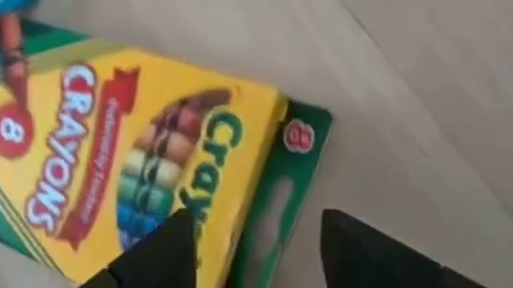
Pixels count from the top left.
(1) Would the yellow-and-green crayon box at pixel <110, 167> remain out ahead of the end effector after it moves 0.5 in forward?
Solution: Yes
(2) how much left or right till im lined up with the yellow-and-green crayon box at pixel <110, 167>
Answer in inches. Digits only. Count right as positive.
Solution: -1.6
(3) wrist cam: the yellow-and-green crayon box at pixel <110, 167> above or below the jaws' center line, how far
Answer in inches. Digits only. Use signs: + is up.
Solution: 0.2
